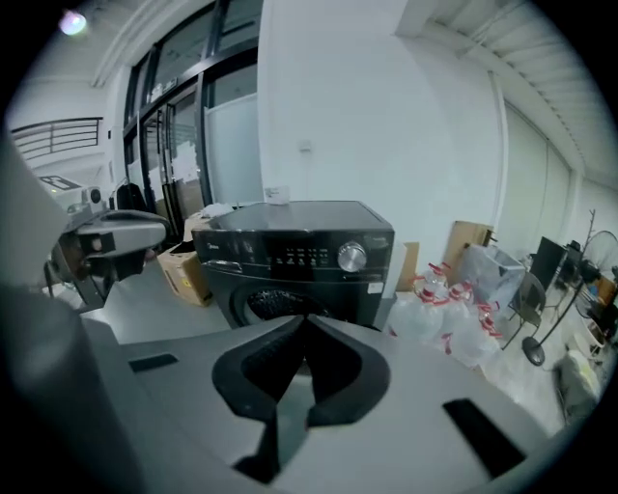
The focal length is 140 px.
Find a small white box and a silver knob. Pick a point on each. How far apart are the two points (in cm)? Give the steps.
Small white box: at (276, 194), depth ≈ 68.8 cm
Silver knob: at (351, 256), depth ≈ 32.0 cm
Difference in the image plane ≈ 37.6 cm
Depth difference = 68.8 − 32.0 = 36.8 cm
Straight-line distance = √(difference in the image plane² + depth difference²) = √(37.6² + 36.8²) = 52.6 cm
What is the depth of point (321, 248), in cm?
33.7
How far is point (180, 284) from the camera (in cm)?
104.9
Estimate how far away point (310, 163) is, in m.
1.07
